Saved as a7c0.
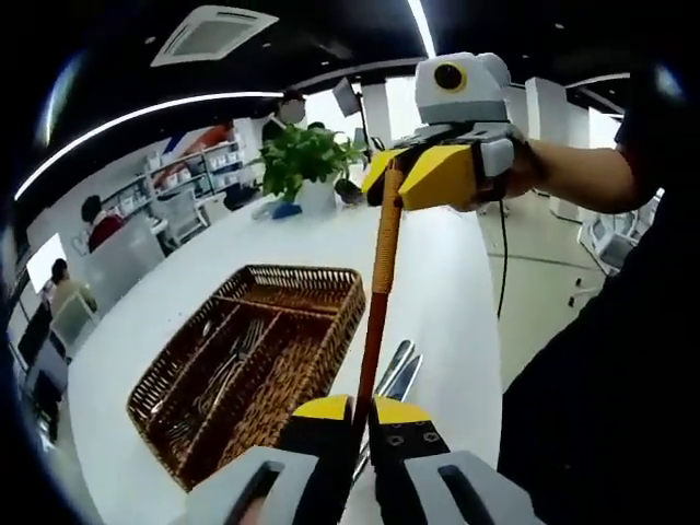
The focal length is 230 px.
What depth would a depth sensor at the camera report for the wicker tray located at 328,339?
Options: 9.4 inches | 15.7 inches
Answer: 9.4 inches
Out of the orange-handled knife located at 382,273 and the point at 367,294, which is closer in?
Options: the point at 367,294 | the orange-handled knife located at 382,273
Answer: the orange-handled knife located at 382,273
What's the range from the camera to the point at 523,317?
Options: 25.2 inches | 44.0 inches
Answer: 44.0 inches
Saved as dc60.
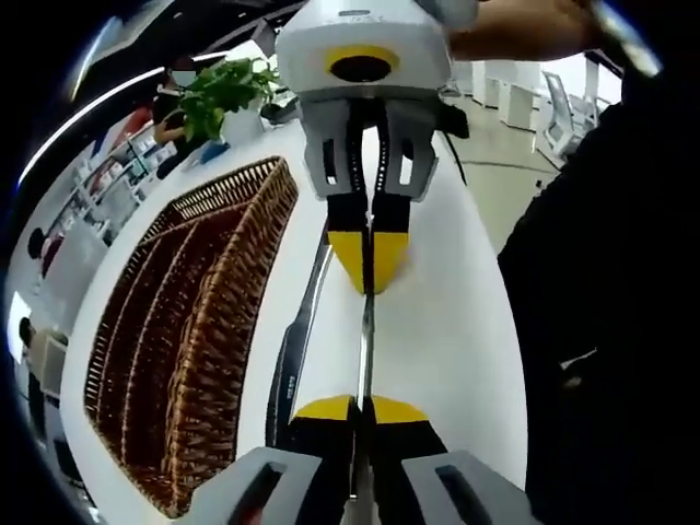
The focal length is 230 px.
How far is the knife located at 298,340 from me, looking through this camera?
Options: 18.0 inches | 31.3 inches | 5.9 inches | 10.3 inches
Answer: 5.9 inches
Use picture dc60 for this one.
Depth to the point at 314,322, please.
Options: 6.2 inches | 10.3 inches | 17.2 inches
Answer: 6.2 inches
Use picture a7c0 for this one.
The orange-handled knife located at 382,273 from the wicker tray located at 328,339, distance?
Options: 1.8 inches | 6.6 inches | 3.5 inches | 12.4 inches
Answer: 6.6 inches
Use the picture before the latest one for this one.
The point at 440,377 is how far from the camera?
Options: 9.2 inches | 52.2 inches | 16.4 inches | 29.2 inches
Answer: 9.2 inches
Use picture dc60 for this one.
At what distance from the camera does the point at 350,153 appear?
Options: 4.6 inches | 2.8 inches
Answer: 4.6 inches
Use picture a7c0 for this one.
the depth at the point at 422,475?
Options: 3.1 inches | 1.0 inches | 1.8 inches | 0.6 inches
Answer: 1.8 inches
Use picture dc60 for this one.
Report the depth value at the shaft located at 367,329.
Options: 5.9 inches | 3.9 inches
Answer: 5.9 inches
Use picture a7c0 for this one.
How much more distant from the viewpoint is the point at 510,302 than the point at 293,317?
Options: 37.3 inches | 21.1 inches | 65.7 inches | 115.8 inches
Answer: 37.3 inches
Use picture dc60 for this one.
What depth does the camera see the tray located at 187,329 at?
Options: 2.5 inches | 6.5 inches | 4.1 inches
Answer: 6.5 inches
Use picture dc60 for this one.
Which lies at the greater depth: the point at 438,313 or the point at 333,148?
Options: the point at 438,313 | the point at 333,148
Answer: the point at 438,313
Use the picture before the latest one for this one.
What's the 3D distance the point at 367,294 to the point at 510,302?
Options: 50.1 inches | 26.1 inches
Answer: 50.1 inches
